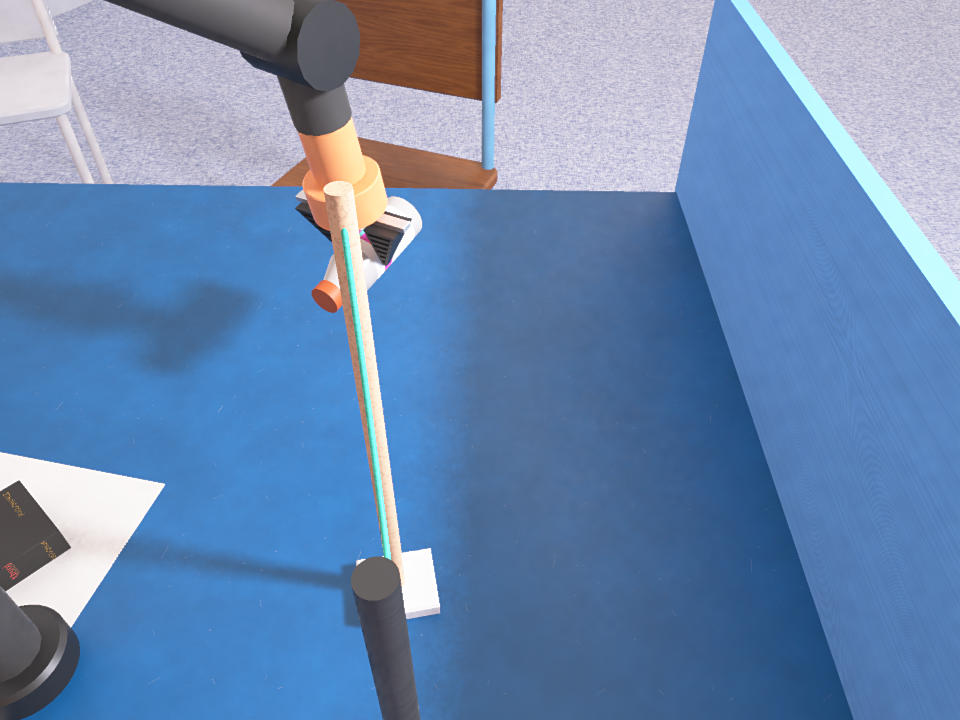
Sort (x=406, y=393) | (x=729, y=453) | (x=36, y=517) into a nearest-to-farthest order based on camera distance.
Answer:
(x=36, y=517)
(x=729, y=453)
(x=406, y=393)

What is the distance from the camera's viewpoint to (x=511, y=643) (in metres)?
0.606

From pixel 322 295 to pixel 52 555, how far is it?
1.115ft

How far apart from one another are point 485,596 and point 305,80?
1.467ft

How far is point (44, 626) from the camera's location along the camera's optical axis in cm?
57.8

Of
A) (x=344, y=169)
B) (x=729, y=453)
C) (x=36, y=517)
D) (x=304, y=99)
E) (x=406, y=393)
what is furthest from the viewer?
(x=406, y=393)

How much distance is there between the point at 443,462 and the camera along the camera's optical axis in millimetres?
745

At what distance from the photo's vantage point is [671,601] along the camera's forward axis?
2.079 feet

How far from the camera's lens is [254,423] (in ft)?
2.571

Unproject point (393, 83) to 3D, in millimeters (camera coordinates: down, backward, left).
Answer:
(-608, -1590, 190)

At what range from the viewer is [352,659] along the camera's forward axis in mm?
596

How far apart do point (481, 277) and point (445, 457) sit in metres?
0.312

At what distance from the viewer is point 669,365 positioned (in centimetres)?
85.1

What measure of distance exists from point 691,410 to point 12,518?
2.234 ft

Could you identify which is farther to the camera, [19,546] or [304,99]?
[19,546]

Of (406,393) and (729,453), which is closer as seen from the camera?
(729,453)

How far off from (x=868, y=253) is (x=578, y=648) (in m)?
0.391

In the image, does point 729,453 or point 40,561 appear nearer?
point 40,561

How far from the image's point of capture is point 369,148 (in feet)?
5.564

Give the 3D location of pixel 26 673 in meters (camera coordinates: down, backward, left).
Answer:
(0.239, -0.551, 0.346)

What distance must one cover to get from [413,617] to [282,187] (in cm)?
76.6

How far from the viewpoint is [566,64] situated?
3.247 meters

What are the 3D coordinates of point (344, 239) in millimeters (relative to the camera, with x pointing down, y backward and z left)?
(-63, -375, 70)
